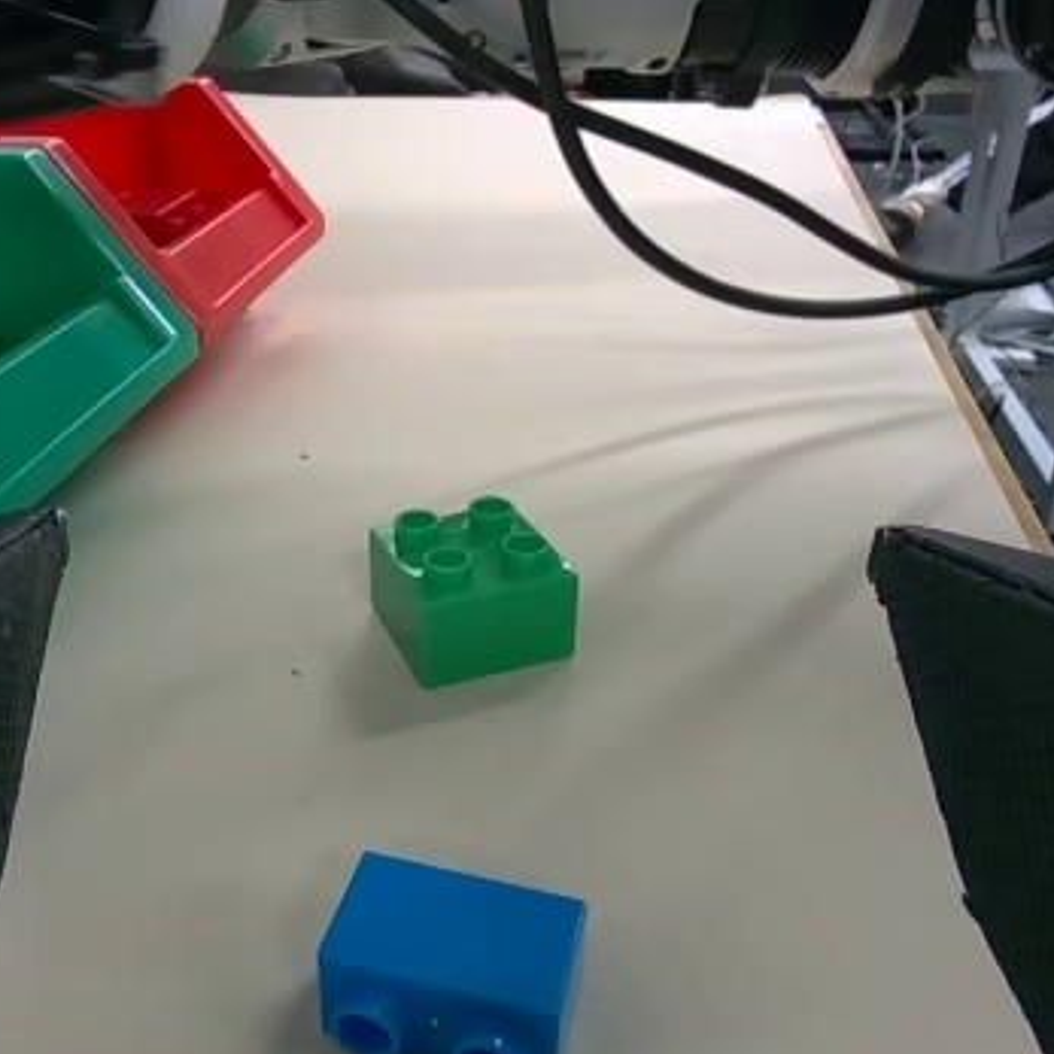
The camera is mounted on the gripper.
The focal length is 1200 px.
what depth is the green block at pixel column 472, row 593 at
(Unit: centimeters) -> Its depth is about 22.6 centimeters.
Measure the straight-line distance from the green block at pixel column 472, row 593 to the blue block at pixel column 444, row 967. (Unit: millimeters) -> About 85 millimeters.
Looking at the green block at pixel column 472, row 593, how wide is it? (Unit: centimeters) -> Just about 4.1 centimeters.
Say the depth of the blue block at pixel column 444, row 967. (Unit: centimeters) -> Somewhere near 15.2 centimeters.
